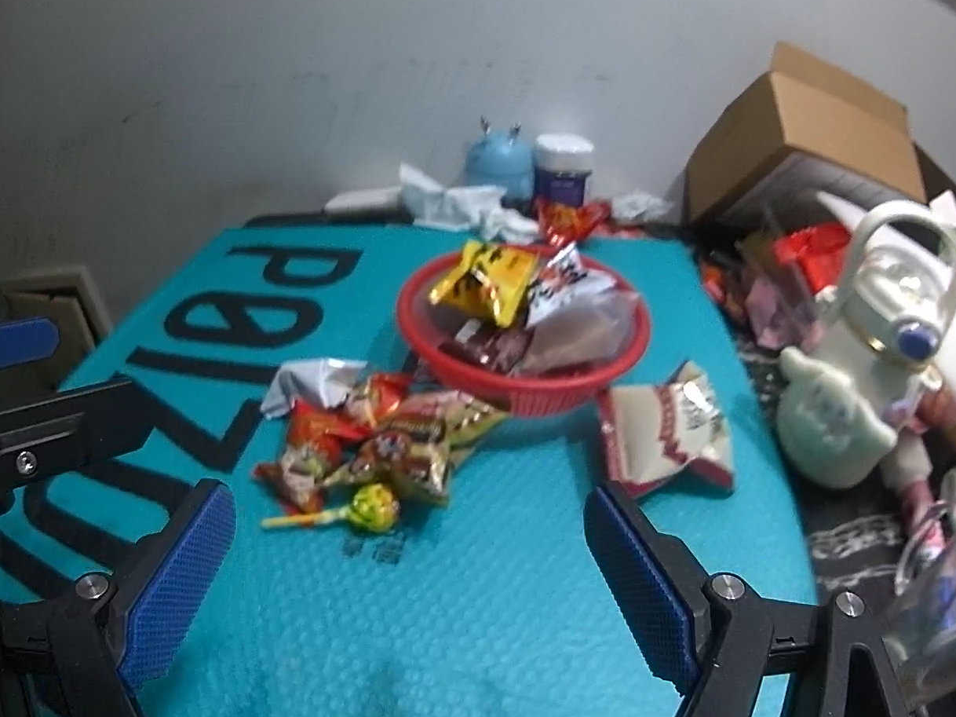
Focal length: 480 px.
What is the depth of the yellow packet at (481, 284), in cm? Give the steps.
True span ≈ 5.9 cm
Edge pixels: (471, 316), (495, 244)
Apparent span = √((495 − 471)² + (316 − 244)²) = 76 px
Depth = focal length × true span / apparent span = 480 × 5.9 / 76 = 37.3 cm
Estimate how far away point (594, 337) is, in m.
0.318
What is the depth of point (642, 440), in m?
0.245
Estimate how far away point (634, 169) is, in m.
0.554
